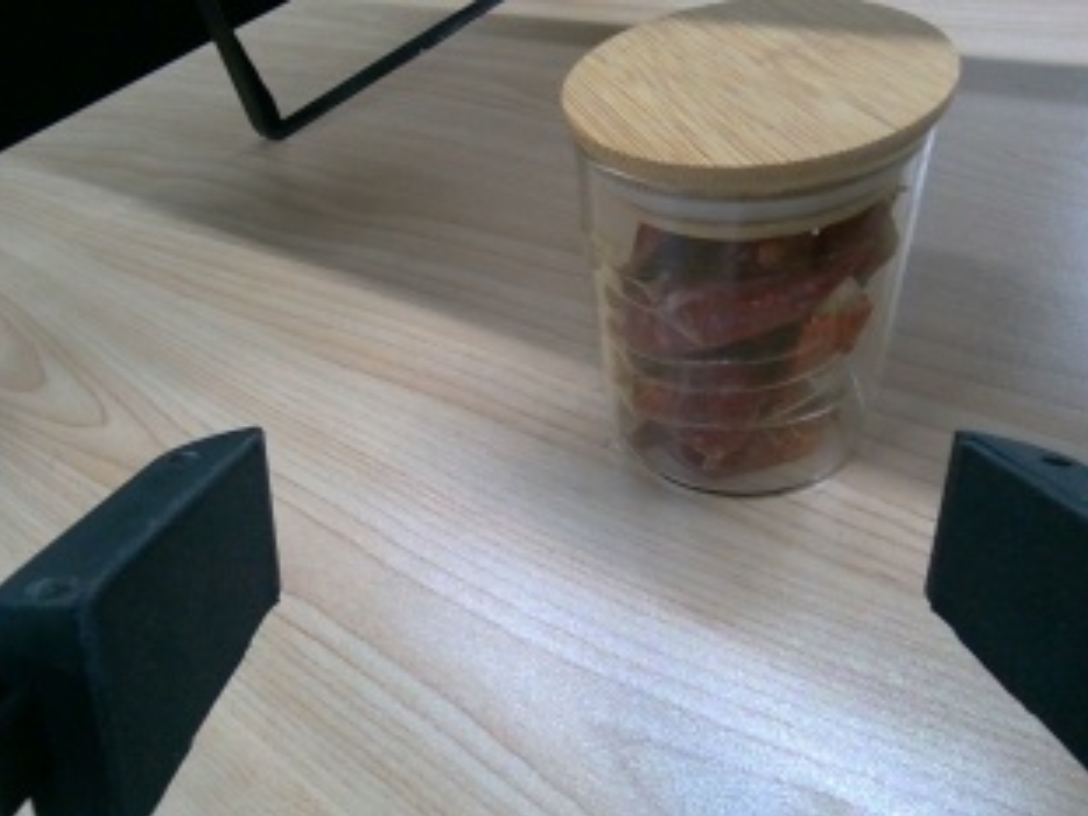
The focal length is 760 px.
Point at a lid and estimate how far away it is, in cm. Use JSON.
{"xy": [753, 96], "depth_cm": 11.5}
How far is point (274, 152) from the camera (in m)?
0.332
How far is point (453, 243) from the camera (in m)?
0.257
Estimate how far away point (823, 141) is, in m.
0.102
